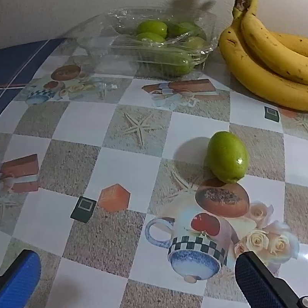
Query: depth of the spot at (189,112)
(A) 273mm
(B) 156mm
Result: A
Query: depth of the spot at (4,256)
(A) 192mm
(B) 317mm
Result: A
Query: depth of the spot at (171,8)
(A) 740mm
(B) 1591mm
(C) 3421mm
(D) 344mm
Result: D
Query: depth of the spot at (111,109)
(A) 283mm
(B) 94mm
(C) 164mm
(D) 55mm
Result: A
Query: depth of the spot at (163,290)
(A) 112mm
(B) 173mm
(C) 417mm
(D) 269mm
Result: B
